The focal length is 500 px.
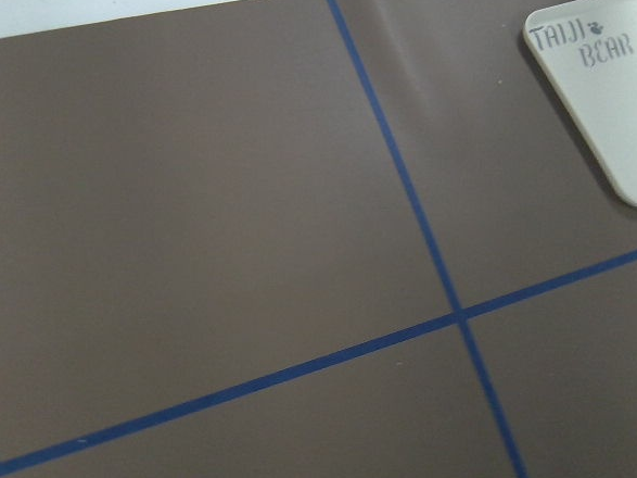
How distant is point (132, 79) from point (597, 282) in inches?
20.45

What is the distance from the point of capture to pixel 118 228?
417 millimetres

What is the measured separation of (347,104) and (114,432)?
371 mm

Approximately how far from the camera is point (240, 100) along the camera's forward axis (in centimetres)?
49.0

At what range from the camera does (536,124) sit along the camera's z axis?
0.60m

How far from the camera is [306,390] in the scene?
42.0cm

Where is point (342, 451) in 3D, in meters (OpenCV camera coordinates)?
(0.020, 0.174, 0.413)

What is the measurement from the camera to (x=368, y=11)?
0.58m

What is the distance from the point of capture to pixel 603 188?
0.60 metres

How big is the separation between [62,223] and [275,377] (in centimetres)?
21.4

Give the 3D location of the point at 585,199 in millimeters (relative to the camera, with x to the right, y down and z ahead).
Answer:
(306, -45, 581)

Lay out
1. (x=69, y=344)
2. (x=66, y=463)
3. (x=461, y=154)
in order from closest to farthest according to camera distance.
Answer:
(x=66, y=463) → (x=69, y=344) → (x=461, y=154)

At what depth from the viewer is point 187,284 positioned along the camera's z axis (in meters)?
0.42

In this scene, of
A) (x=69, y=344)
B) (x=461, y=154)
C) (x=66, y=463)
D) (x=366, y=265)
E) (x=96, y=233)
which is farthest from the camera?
(x=461, y=154)

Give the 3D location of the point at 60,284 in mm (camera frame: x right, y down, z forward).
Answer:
(-201, 35, 390)

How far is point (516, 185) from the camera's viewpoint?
0.56 meters

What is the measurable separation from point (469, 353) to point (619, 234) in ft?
0.84

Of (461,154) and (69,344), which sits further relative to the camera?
(461,154)

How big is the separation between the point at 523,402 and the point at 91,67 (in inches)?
19.92

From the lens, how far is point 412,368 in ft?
1.49

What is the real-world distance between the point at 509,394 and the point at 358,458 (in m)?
0.16

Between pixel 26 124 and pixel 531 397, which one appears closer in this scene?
pixel 26 124

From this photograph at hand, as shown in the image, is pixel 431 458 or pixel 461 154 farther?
pixel 461 154
